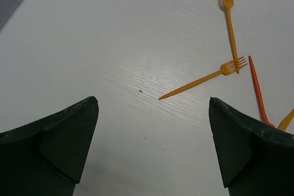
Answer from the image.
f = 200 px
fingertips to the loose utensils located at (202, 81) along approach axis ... 0.148m
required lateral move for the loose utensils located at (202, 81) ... right
